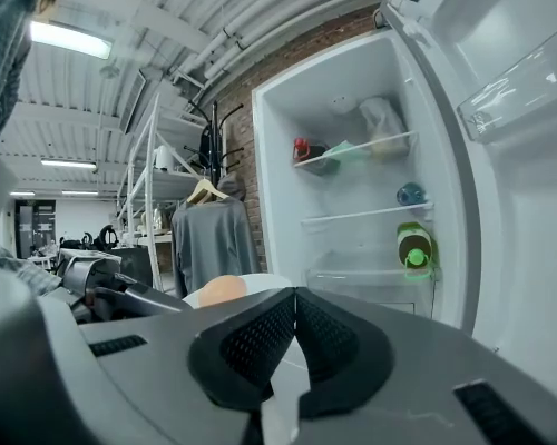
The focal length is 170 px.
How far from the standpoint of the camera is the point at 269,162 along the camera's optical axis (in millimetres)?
472

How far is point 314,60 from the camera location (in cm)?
34.4

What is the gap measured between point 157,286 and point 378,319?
1.16 meters

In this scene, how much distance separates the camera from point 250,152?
1302 mm

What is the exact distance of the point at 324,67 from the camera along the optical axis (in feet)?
1.15

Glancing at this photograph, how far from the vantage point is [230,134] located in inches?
57.93

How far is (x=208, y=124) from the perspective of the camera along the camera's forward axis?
0.82 metres

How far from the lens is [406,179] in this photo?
575 millimetres

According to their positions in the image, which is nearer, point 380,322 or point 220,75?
point 380,322

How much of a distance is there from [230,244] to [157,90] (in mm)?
2103

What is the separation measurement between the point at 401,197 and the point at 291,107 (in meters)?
0.49

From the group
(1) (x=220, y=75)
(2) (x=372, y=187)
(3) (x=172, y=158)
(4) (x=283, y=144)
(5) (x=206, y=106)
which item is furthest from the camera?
(5) (x=206, y=106)

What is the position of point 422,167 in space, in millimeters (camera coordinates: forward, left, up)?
(370, -414, 155)

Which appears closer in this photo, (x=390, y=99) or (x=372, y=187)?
(x=390, y=99)

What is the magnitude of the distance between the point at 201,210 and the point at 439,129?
888mm

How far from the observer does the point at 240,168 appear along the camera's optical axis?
1.38 metres

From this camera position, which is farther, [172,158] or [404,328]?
[172,158]

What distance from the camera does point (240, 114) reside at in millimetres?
1383

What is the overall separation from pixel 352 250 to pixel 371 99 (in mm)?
636

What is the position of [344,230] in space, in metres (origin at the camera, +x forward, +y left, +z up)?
(0.755, -0.311, -0.042)

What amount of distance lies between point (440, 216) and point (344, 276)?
0.31m

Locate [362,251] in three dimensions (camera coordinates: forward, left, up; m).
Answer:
(0.706, -0.379, -0.139)

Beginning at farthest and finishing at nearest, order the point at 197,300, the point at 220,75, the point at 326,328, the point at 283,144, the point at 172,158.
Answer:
the point at 220,75, the point at 172,158, the point at 283,144, the point at 197,300, the point at 326,328
